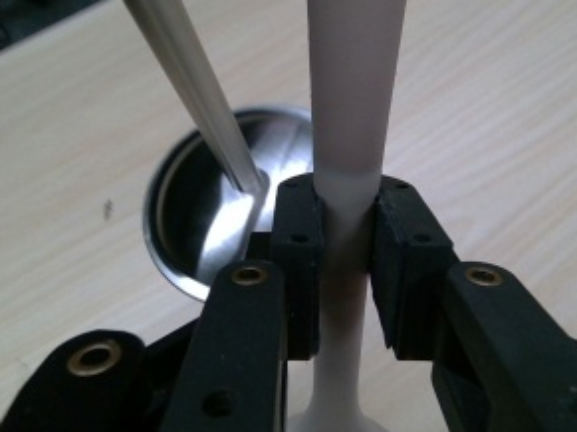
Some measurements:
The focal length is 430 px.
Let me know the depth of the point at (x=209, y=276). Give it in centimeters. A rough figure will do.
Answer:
Approximately 26 centimetres.
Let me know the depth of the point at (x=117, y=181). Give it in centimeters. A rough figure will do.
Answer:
Approximately 31 centimetres.
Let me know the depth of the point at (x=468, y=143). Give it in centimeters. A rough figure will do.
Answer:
Approximately 27 centimetres.
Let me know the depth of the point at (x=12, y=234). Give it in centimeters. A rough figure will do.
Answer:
Approximately 31 centimetres.
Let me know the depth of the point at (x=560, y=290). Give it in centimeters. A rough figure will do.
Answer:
Approximately 22 centimetres.
